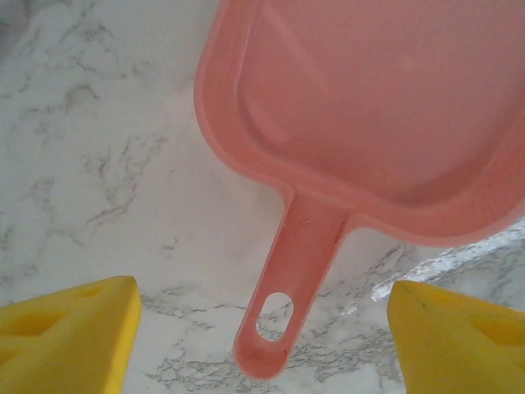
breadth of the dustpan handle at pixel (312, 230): 2.5 centimeters
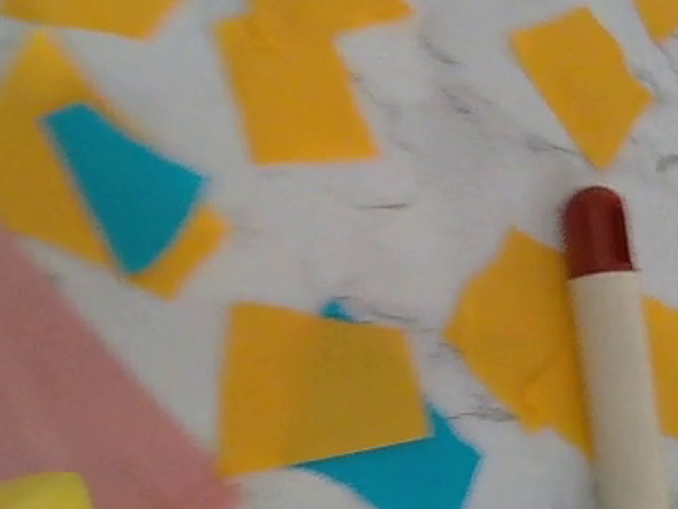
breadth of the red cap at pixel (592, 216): 2.0 centimeters
